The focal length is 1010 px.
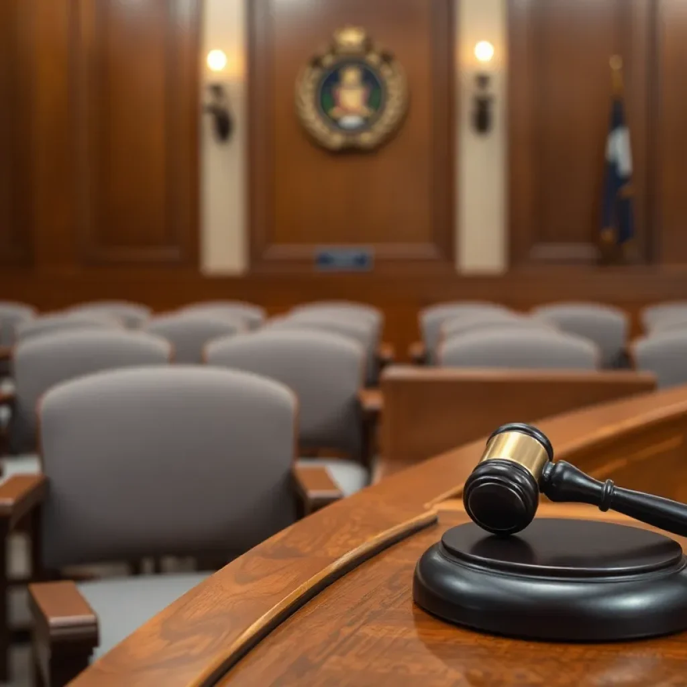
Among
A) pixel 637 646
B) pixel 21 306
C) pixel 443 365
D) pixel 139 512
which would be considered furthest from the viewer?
pixel 21 306

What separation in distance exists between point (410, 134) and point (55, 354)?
4.89 m

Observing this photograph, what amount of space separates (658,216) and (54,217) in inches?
177

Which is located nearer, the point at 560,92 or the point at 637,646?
the point at 637,646

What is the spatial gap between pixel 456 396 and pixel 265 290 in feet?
17.2

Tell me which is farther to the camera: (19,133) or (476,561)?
(19,133)

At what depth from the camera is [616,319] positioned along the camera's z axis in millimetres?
5641

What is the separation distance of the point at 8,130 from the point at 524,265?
13.3ft

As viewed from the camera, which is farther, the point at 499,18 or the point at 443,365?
the point at 499,18

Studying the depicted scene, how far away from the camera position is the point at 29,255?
7.73m

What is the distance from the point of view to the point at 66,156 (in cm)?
762

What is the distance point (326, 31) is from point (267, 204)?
4.51 feet

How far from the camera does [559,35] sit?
7.45 m

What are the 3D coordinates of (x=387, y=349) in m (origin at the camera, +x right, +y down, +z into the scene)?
(0.26, 0.03, 5.98)

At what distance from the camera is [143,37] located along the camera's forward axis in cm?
762

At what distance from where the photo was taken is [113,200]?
771 cm

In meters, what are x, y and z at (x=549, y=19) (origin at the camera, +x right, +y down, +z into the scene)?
(1.51, -2.38, 7.45)

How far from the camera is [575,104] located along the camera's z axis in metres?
7.50

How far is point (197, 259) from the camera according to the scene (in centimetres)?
766

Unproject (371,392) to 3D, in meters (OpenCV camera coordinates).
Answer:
(0.09, 0.15, 3.19)

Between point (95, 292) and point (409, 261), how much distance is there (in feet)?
7.57

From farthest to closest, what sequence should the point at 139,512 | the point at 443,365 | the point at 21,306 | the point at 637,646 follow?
the point at 21,306, the point at 443,365, the point at 139,512, the point at 637,646

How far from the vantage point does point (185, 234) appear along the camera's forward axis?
7656 mm
